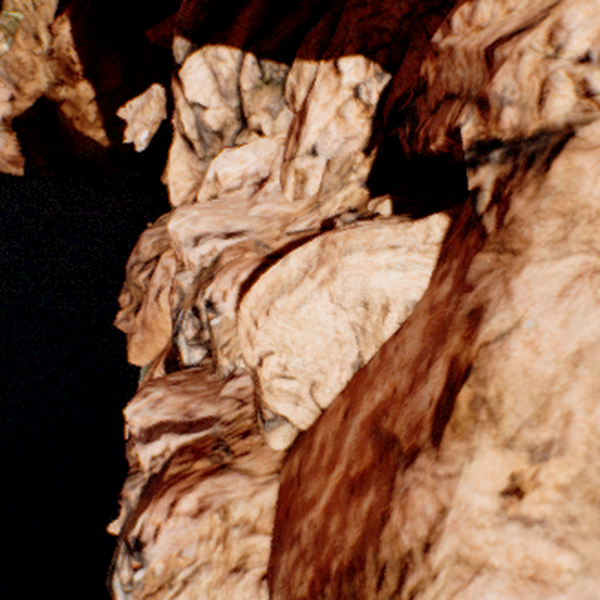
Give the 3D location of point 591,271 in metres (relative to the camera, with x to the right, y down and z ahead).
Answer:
(2.30, -0.22, 4.43)

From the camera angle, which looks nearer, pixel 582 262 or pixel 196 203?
pixel 582 262

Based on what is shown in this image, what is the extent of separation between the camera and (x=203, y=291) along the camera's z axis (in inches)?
416

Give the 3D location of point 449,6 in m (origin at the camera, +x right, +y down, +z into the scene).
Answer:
(2.61, -5.03, 10.14)

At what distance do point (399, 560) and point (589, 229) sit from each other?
119 inches

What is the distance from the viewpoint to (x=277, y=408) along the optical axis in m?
6.96

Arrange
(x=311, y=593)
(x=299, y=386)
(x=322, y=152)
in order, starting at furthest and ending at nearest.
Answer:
(x=322, y=152)
(x=299, y=386)
(x=311, y=593)

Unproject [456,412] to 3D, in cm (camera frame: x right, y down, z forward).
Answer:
(124, 89, 446)

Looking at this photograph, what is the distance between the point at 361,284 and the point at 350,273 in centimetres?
16

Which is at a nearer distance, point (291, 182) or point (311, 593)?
point (311, 593)

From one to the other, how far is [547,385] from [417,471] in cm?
119

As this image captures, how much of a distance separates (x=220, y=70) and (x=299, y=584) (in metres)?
11.8

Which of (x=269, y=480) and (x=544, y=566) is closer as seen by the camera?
(x=544, y=566)

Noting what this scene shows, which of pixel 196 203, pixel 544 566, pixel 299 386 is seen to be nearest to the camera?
pixel 544 566

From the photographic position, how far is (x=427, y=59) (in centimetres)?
834

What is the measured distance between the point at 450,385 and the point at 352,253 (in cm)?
210

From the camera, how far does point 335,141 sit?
11622 millimetres

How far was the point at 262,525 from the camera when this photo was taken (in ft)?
21.0

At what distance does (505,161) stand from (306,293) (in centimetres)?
247

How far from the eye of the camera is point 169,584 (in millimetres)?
6417

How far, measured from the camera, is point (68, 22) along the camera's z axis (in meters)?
28.5

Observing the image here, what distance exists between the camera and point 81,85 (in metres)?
25.3

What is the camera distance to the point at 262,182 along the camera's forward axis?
13.1 meters
